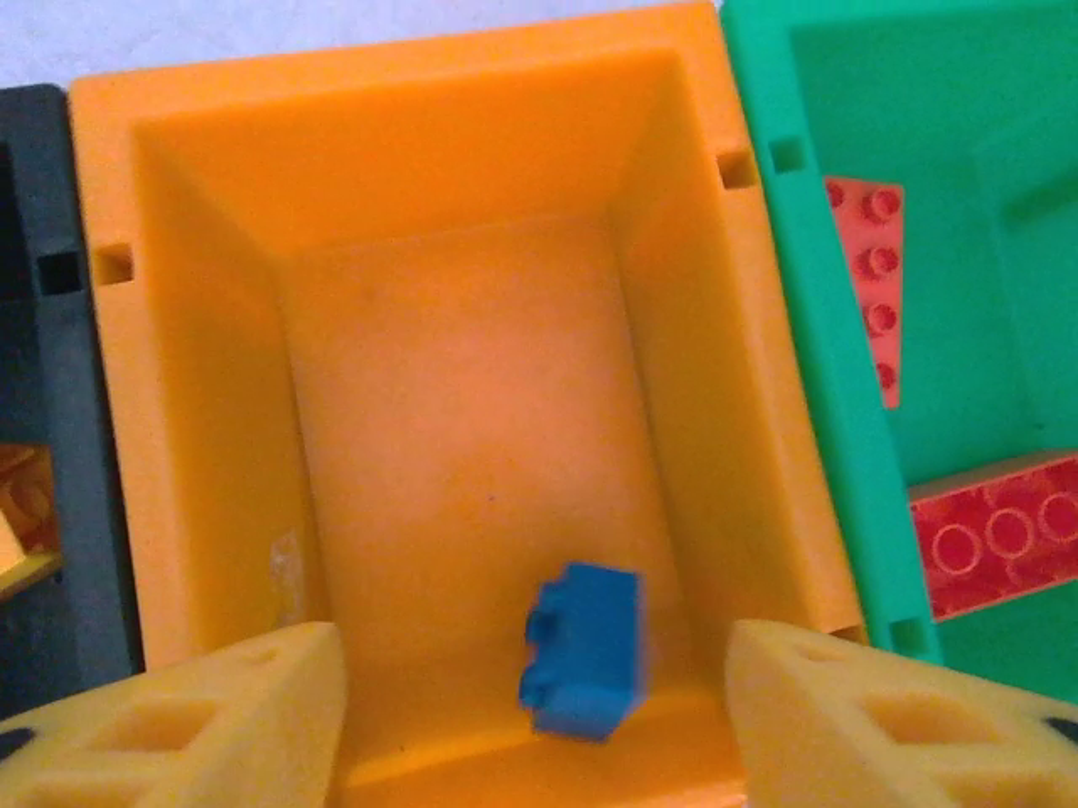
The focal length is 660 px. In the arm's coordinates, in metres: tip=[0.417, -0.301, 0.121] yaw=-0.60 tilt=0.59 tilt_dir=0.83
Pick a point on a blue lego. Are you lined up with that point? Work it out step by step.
Blue lego: pixel (581, 682)
Spot straight below the gripper: (500, 573)
Gap right in the picture ≈ 0.016 m
Gap up in the picture ≈ -0.020 m
Picture right, in the arm's axes = (cos(yaw), sin(yaw)) = (cos(-0.60), sin(-0.60)) = (0.825, -0.565)
Picture up, in the arm's axes = (-sin(yaw), cos(yaw)) = (0.565, 0.825)
Move = gap right × picture right + gap up × picture up = 0.016 × (0.825, -0.565) + (-0.020) × (0.565, 0.825) = (0.002, -0.026) m
Target = tip + move = (0.417, -0.301) + (0.002, -0.026) = (0.419, -0.327) m
Distance to move = √(0.002² + (-0.026)²) = 0.026 m
Lined up (within 0.02 m)? 0.026 ≥ 0.02, so no
